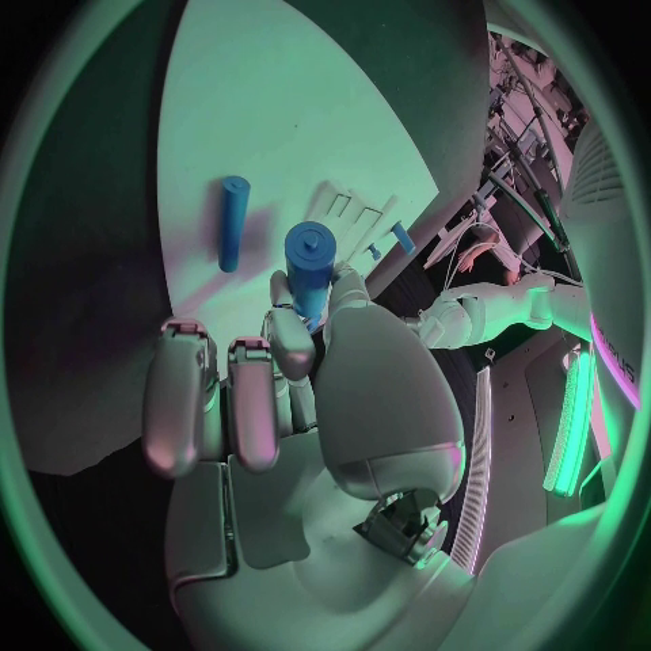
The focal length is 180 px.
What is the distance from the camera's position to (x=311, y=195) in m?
0.13

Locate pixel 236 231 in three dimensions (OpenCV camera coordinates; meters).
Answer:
(-0.049, -0.043, 0.095)

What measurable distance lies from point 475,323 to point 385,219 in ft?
1.02

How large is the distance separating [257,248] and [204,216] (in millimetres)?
53

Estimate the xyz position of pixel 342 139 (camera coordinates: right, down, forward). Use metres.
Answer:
(0.015, -0.100, 0.099)

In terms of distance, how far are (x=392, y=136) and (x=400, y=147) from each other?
0.02 meters

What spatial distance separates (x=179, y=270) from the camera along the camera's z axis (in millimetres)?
97

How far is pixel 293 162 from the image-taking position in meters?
0.10

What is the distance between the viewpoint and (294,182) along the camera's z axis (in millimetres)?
108

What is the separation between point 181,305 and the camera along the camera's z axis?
0.389ft

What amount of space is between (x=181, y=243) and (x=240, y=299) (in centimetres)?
8.9

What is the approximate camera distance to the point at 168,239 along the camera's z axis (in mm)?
77

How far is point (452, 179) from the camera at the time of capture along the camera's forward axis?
26.6cm

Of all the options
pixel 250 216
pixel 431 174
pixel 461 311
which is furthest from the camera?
pixel 461 311

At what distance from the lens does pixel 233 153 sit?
0.07 meters

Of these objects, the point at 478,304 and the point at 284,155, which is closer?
the point at 284,155

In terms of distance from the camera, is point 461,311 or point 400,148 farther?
point 461,311

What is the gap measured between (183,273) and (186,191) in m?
0.05

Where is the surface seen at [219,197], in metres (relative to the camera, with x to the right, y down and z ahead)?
(-0.056, -0.056, 0.082)

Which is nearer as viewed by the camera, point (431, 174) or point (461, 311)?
point (431, 174)

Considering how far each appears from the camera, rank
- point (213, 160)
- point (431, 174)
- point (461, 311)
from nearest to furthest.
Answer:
1. point (213, 160)
2. point (431, 174)
3. point (461, 311)

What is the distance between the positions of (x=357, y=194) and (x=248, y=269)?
4.50 inches

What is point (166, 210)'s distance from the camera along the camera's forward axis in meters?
0.07
